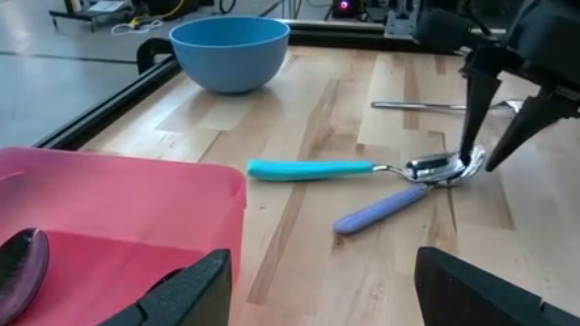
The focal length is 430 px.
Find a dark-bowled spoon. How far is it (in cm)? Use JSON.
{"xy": [9, 279], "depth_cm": 25.1}
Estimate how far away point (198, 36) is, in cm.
56.1
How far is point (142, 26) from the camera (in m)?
3.67
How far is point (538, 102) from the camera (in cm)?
31.8
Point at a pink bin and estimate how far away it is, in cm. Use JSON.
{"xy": [134, 214], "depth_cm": 29.7}
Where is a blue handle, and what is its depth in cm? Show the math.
Pixel: (262, 169)
Edges: (248, 170), (372, 170)
Apparent span = 372 − 248 = 124 px
Real span ≈ 10.8 cm
Depth = focal length × real span / apparent span = 430 × 10.8 / 124 = 37.5 cm
